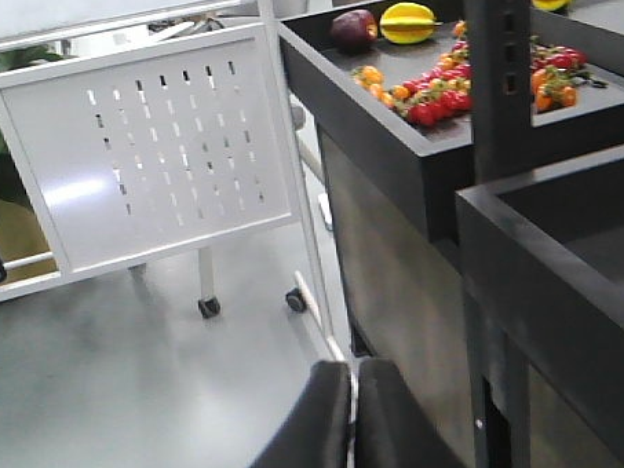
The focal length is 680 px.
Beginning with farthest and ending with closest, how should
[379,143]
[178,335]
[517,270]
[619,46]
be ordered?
[178,335]
[619,46]
[379,143]
[517,270]

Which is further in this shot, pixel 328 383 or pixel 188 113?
pixel 188 113

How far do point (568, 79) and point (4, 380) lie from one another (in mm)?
1480

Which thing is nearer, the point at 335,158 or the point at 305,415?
the point at 305,415

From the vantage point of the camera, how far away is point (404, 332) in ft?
3.635

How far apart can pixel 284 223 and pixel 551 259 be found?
3.041 feet

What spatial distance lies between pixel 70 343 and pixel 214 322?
37.8cm

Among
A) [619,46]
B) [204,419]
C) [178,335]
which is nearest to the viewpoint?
[619,46]

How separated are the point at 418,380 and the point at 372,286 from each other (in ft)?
0.676

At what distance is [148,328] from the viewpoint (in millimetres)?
1834

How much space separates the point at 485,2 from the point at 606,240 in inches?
9.19

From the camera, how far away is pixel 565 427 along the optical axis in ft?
1.966

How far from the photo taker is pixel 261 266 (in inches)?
79.68

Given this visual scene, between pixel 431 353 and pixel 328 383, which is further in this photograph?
pixel 431 353

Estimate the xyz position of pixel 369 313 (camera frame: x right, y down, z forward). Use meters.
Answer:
(0.112, 0.155, 1.321)

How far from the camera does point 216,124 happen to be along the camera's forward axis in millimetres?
1243

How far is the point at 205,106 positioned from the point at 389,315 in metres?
0.490

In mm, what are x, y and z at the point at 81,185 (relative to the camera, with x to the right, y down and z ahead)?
(-403, -86, 1231)

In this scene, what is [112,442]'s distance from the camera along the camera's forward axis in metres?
1.466

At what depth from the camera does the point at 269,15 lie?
1.172 meters

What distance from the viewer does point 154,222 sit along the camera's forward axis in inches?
50.94

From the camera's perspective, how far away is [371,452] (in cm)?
8.9

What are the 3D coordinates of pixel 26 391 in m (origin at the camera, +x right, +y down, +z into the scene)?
(-0.676, 0.377, 1.678)
